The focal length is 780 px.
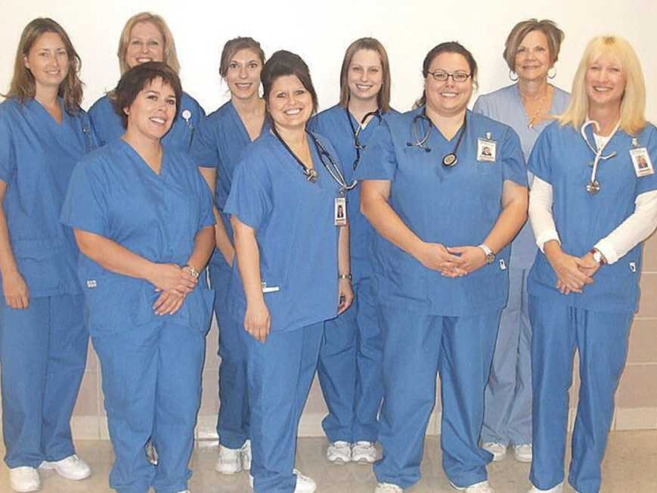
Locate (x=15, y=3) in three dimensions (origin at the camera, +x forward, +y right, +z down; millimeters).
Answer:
(2956, -1180, -916)

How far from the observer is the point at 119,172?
2.25 m

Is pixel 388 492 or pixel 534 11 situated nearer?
pixel 388 492

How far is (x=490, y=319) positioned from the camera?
254cm

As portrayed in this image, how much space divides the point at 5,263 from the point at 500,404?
72.5 inches

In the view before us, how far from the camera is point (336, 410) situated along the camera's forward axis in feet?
9.65

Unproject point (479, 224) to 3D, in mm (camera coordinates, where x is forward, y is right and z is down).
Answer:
(2446, 471, -67)

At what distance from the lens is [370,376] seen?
2.88m

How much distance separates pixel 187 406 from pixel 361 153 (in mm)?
1000

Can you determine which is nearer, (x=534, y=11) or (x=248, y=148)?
(x=248, y=148)

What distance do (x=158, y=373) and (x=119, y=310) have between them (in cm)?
23

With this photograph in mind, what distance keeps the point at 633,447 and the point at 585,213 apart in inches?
50.5

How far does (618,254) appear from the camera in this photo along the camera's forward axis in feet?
7.76

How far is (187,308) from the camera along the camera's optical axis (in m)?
2.35

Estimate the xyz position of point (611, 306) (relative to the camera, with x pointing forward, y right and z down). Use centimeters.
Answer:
(243, 88, 19)

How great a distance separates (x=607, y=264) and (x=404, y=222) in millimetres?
639

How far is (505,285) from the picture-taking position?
2.57m

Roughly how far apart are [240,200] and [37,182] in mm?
743

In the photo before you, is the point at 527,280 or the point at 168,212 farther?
the point at 527,280

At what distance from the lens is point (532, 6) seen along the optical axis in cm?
312

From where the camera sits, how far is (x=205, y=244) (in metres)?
2.42
